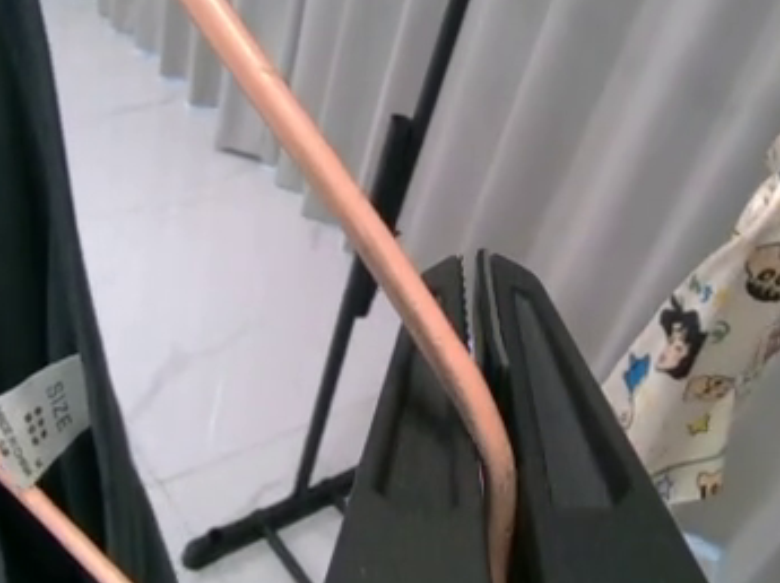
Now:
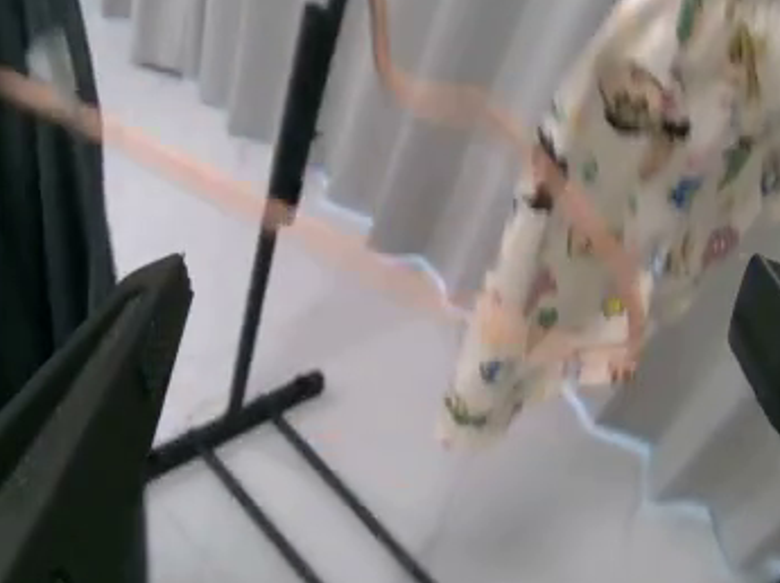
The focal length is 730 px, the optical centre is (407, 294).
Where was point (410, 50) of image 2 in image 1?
[481, 151]
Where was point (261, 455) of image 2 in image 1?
[321, 539]
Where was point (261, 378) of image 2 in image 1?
[326, 463]
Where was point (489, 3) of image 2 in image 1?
[559, 109]
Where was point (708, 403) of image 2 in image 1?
out of view
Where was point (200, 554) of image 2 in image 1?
out of view
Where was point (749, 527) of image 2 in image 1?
out of view
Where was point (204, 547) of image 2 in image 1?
out of view
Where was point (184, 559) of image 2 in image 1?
out of view
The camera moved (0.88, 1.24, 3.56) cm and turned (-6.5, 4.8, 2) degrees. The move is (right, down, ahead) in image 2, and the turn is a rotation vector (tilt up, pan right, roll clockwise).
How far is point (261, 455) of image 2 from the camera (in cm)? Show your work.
Match in image 1: (321, 539)
Lens distortion: small
With the camera's turn undone = (321, 539) rotated by (6.5, -4.8, -2) degrees = (269, 456)
Parallax in x = 269 - 261 = 8 px, too small to triangulate
Estimated depth ~ 120.0 cm
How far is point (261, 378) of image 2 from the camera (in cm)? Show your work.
Match in image 1: (326, 463)
Lens distortion: small
With the camera's turn undone = (326, 463) rotated by (6.5, -4.8, -2) degrees = (270, 383)
Parallax in x = 270 - 261 = 9 px, too small to triangulate
Estimated depth ~ 131.8 cm
